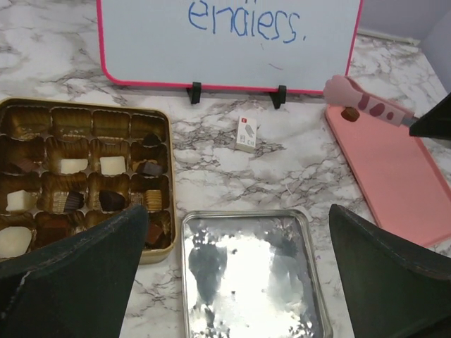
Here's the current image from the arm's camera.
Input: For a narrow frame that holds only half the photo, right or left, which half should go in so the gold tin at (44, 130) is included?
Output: Left.
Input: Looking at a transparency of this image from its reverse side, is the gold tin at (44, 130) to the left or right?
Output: Right.
